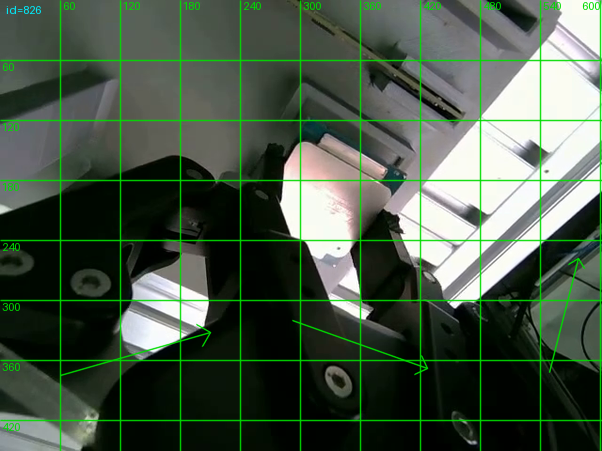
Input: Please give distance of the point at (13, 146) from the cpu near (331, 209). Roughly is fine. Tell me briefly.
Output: Around 11cm, point to point.
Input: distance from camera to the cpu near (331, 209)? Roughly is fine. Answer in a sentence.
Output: It's about 15cm away.
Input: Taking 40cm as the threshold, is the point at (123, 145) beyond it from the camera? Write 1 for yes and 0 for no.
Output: 0
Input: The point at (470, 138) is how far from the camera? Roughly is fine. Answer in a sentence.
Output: The depth is 17cm.
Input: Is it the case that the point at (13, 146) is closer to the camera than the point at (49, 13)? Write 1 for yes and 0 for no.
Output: 1
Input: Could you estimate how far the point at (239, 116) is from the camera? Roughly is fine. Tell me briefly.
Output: About 17cm.
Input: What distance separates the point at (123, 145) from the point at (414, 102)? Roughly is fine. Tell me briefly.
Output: Roughly 13cm in a straight line.
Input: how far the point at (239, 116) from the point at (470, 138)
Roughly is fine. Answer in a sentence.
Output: It's about 11cm.
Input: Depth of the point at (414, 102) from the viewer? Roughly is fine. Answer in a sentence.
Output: That's 14cm.
